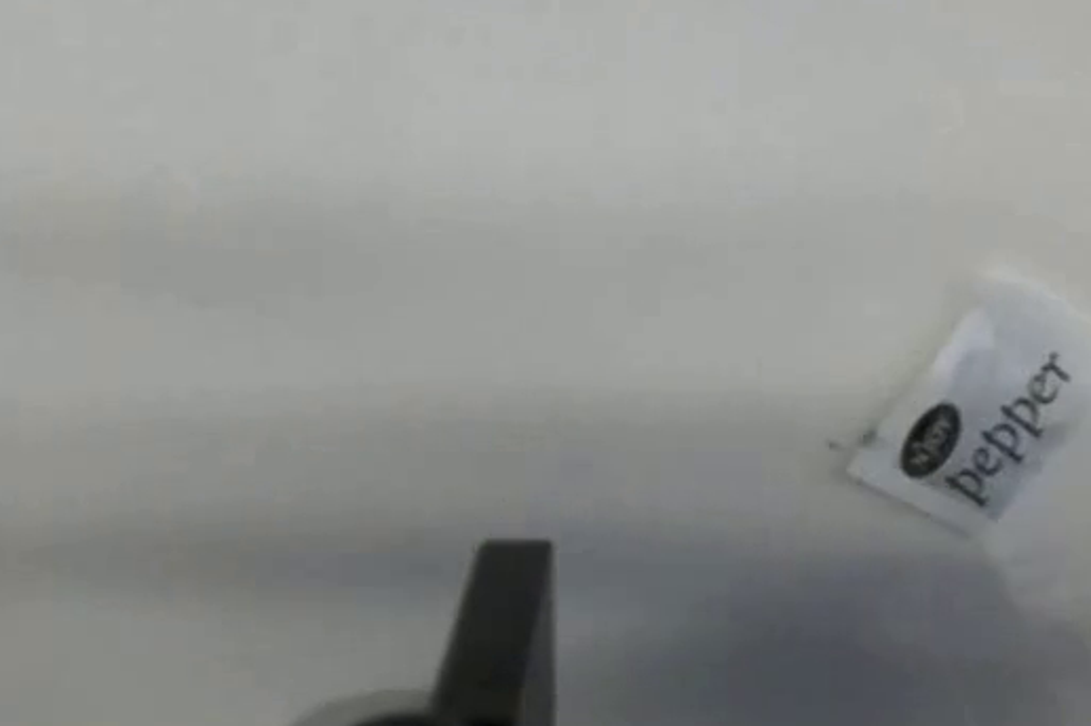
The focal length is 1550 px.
What distance separates the white sachet located at <1001, 406> from the camera (centimetres)?

Around 22.5 centimeters.

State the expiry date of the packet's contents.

Can't tell from the photo.

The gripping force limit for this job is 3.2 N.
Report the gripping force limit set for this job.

The gripping force limit is 3.2 N.

How long is the white sachet located at <1001, 406> physically (centimetres)?

Around 3.9 centimeters.

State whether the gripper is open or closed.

I can't tell for sure, because only one dark finger-like part is clearly visible at the bottom edge.

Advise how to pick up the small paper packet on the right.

Pinch it gently, avoiding tearing it.

